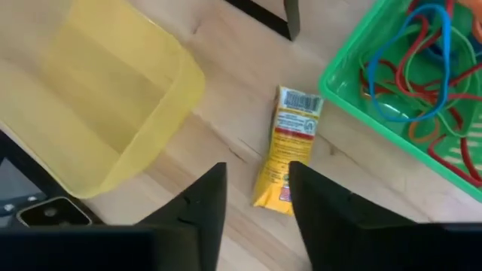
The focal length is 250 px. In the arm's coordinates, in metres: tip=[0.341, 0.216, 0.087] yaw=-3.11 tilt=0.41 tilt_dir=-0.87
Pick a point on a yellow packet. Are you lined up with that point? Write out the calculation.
Yellow packet: at (297, 111)
Where the gripper would land: (282, 157)
Error right in the image ~ 0.011 m
Error up in the image ~ 0.034 m
Image right, in the arm's axes = (cos(yaw), sin(yaw)) = (cos(-3.11), sin(-3.11)) = (-1.000, -0.032)
Image up, in the arm's axes = (-sin(yaw), cos(yaw)) = (0.032, -1.000)
Move = error right * image right + error up * image up = 0.011 * (-1.000, -0.032) + 0.034 * (0.032, -1.000) = (-0.010, -0.034) m
Goal = tip + move = (0.341, 0.216) + (-0.010, -0.034) = (0.331, 0.182) m
Distance to move = sqrt((-0.010)**2 + (-0.034)**2) = 0.035 m
Lined up (within 0.02 m)? 0.035 >= 0.02, so no
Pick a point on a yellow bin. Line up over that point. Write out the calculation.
Yellow bin: at (102, 77)
Where the gripper would land: (282, 157)
Error right in the image ~ -0.174 m
Error up in the image ~ 0.070 m
Image right, in the arm's axes = (cos(yaw), sin(yaw)) = (cos(-3.11), sin(-3.11)) = (-1.000, -0.032)
Image up, in the arm's axes = (-sin(yaw), cos(yaw)) = (0.032, -1.000)
Move = error right * image right + error up * image up = -0.174 * (-1.000, -0.032) + 0.070 * (0.032, -1.000) = (0.176, -0.064) m
Goal = tip + move = (0.341, 0.216) + (0.176, -0.064) = (0.517, 0.152) m
Distance to move = sqrt(0.176**2 + (-0.064)**2) = 0.187 m
Lined up before the move (within 0.02 m)? 0.187 >= 0.02, so no
